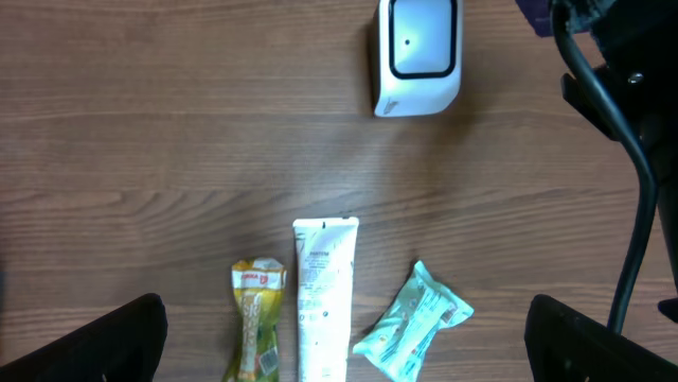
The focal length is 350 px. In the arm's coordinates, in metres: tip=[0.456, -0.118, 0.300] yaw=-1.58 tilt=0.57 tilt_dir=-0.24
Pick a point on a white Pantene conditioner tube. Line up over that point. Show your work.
White Pantene conditioner tube: at (325, 237)
Where the gripper would land: (301, 246)
Gap right in the image ≈ 0.026 m
Gap up in the image ≈ 0.010 m
Image right, in the arm's axes = (cos(yaw), sin(yaw)) = (cos(-1.58), sin(-1.58)) = (-0.009, -1.000)
Image up, in the arm's axes = (-sin(yaw), cos(yaw)) = (1.000, -0.009)
Move = gap right × image right + gap up × image up = 0.026 × (-0.009, -1.000) + 0.010 × (1.000, -0.009) = (0.010, -0.026) m
Target = tip + move = (0.456, -0.118) + (0.010, -0.026) = (0.466, -0.144) m
Distance to move = √(0.010² + (-0.026)²) = 0.028 m
Lined up already (within 0.02 m)? 0.028 ≥ 0.02, so no
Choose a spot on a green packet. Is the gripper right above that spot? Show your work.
Green packet: at (427, 309)
Where the gripper would land: (301, 246)
Gap right in the image ≈ 0.138 m
Gap up in the image ≈ -0.067 m
Image right, in the arm's axes = (cos(yaw), sin(yaw)) = (cos(-1.58), sin(-1.58)) = (-0.009, -1.000)
Image up, in the arm's axes = (-sin(yaw), cos(yaw)) = (1.000, -0.009)
Move = gap right × image right + gap up × image up = 0.138 × (-0.009, -1.000) + (-0.067) × (1.000, -0.009) = (-0.068, -0.137) m
Target = tip + move = (0.456, -0.118) + (-0.068, -0.137) = (0.388, -0.255) m
Distance to move = √((-0.068)² + (-0.137)²) = 0.153 m
Lined up (within 0.02 m)? 0.153 ≥ 0.02, so no
